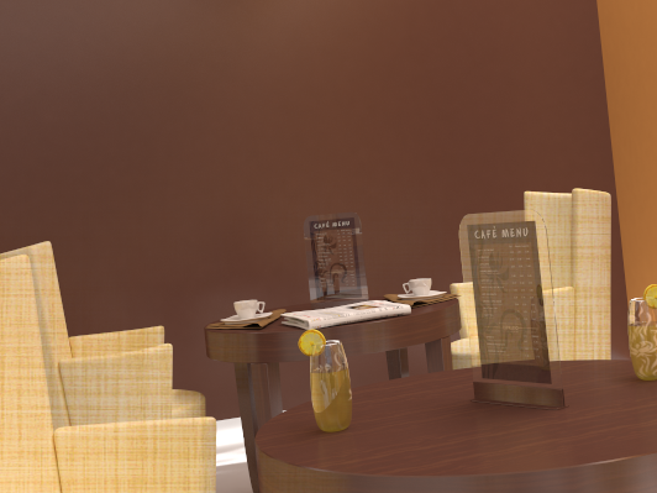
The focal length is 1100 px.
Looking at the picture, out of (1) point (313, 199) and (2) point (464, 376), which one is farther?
(1) point (313, 199)

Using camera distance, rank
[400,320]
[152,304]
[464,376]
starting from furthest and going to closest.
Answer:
[152,304], [400,320], [464,376]

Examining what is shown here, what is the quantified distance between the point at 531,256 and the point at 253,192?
3419 mm

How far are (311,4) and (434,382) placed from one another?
3332 mm

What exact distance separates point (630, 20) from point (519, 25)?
1.94 ft

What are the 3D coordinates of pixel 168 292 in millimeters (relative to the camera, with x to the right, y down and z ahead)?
(-727, 205, 5113)

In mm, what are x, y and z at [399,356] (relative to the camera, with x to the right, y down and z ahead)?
(266, 407, 4100)

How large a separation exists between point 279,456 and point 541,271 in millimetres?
527

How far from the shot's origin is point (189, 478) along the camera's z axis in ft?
6.92

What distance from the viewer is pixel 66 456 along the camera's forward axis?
218cm

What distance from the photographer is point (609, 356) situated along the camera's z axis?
13.1 feet

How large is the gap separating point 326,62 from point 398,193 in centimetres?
72

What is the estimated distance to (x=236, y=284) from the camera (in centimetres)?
518

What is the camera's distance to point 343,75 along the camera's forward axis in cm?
524

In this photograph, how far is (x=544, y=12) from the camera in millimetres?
5364

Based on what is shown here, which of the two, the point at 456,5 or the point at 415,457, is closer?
the point at 415,457

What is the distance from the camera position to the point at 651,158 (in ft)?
16.2

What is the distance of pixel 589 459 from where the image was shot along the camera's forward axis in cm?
149

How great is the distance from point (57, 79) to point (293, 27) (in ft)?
3.62

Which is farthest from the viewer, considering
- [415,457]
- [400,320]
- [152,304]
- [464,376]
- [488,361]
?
[152,304]

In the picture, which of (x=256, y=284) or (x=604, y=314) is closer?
(x=604, y=314)

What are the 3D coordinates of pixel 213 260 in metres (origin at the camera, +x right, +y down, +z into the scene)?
(-0.53, 0.06, 5.15)

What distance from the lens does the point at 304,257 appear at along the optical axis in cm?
524
